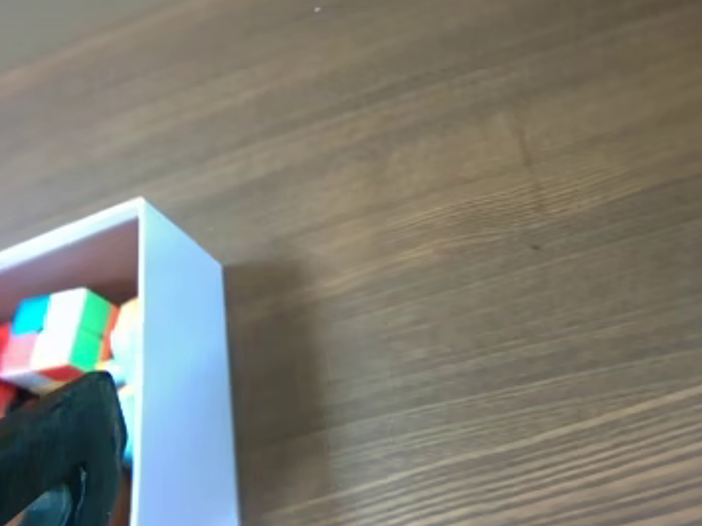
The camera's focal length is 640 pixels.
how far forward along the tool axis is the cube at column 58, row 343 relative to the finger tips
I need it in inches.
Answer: 9.3
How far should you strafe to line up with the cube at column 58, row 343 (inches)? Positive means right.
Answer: -9.3
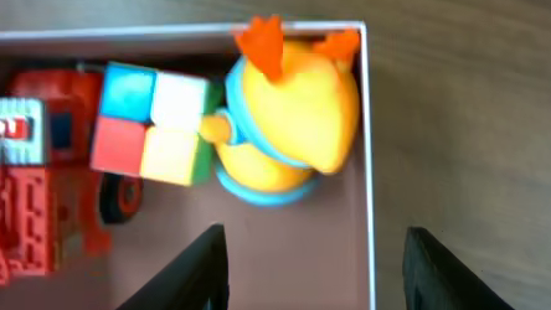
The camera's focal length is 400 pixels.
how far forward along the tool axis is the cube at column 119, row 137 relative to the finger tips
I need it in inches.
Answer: 3.4
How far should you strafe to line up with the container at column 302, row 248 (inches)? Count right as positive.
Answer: -0.4
